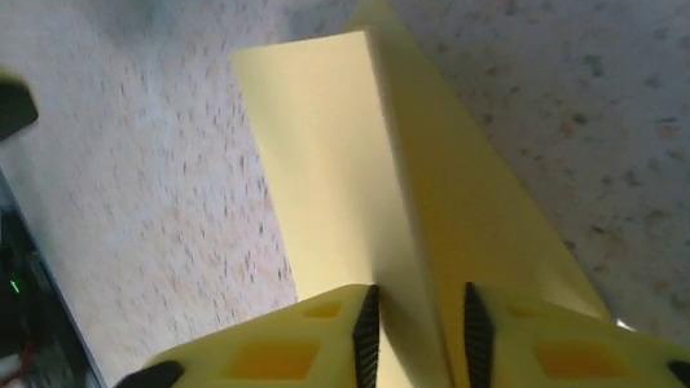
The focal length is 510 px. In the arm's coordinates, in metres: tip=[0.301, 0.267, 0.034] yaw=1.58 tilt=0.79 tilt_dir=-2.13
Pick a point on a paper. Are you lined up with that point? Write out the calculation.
Paper: pixel (376, 170)
Where the gripper would land if lowered straight down: (422, 309)
Error right in the picture ≈ -0.002 m
Error up in the picture ≈ 0.027 m
Picture right, in the arm's axes = (cos(yaw), sin(yaw)) = (cos(1.58), sin(1.58)) = (-0.009, 1.000)
Picture up, in the arm's axes = (-sin(yaw), cos(yaw)) = (-1.000, -0.009)
Move = error right × picture right + error up × picture up = -0.002 × (-0.009, 1.000) + 0.027 × (-1.000, -0.009) = (-0.027, -0.002) m
New position = tip + move = (0.301, 0.267) + (-0.027, -0.002) = (0.274, 0.265) m
Length of the move = √((-0.027)² + (-0.002)²) = 0.027 m
Lined up (within 0.02 m)? 0.027 ≥ 0.02, so no
